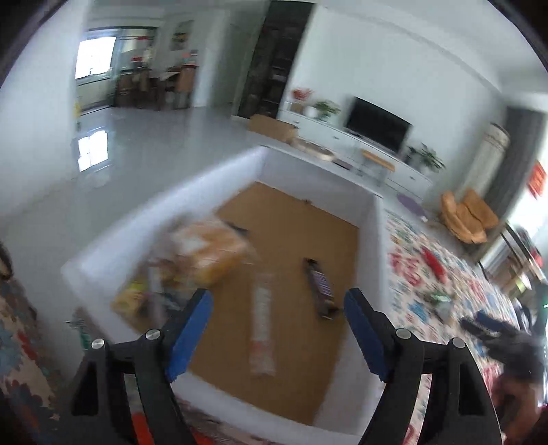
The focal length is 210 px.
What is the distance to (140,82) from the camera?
8.379ft

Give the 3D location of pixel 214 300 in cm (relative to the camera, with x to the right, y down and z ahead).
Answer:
(-8.1, 8.3, 25.4)

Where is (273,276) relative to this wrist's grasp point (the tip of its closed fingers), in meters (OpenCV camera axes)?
(-0.005, 0.027, 0.180)

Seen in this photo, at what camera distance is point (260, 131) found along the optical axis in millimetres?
2596

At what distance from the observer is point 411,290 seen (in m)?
0.38

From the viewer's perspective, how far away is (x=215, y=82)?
3.22m

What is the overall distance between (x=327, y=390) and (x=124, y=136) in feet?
9.60

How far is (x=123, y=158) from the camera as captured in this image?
1.52 meters

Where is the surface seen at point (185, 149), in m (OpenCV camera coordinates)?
(-0.939, -0.889, 1.897)

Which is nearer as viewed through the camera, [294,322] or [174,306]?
[174,306]

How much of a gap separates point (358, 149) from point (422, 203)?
1188 millimetres

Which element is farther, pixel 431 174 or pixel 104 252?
pixel 431 174

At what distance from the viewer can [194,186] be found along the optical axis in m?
0.29

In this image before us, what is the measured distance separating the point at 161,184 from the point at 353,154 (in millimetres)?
2326

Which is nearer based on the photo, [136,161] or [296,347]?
[296,347]

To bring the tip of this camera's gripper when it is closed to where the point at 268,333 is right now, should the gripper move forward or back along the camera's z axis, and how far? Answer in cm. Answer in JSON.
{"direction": "forward", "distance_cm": 11.1}

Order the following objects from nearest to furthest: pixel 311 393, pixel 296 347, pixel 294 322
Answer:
pixel 311 393, pixel 296 347, pixel 294 322

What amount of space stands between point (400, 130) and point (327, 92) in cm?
113.7

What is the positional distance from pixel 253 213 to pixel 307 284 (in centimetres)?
18.1

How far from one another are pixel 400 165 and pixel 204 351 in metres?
2.94

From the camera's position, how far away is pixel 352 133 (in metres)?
2.56

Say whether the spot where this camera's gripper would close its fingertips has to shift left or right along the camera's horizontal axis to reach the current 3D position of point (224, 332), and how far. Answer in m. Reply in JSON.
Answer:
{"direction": "left", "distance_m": 0.063}

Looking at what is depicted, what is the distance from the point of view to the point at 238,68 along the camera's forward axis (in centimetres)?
292.1

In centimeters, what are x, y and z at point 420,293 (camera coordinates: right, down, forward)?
(31.7, 12.9, 37.8)

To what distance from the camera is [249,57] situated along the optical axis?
2.39m

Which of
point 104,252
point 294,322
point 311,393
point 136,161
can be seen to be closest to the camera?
point 104,252

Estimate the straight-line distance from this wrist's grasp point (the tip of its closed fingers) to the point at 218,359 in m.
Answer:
0.14
